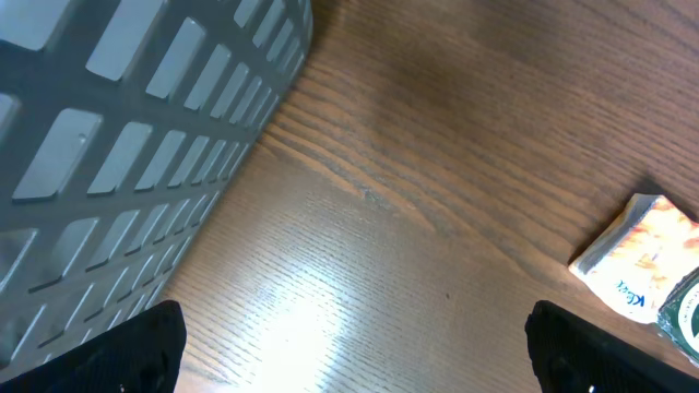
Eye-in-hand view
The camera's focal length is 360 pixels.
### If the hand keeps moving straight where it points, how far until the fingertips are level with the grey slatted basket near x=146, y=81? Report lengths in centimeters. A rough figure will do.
Something like 5 cm.

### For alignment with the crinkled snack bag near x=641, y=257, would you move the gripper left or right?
It's right for the crinkled snack bag near x=641, y=257.

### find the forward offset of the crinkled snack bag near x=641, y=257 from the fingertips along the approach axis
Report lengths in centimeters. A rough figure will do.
That'd be 12 cm.

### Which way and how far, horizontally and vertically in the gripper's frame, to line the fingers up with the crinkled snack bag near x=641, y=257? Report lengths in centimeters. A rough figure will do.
Move 19 cm right and 6 cm down.

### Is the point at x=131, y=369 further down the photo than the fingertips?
Yes.

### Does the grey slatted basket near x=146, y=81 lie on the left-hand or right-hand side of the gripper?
Left!

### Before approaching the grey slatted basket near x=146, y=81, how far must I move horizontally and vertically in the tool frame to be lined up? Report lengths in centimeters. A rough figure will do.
You'd move 7 cm left and 6 cm up.

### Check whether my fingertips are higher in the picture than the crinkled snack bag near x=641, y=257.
No.

